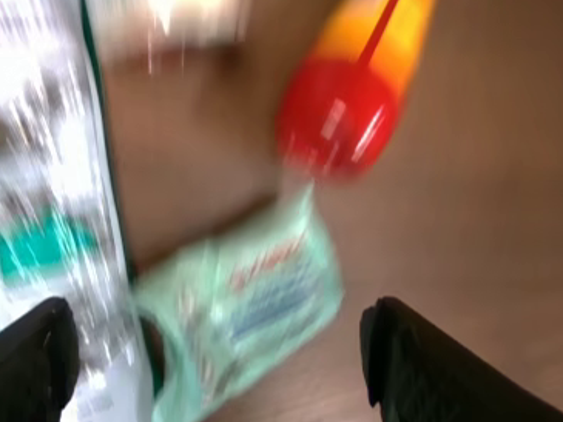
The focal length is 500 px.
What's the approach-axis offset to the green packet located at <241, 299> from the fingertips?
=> 0.105 m
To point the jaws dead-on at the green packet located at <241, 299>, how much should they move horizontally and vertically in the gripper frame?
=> right 0.007 m / down 0.092 m
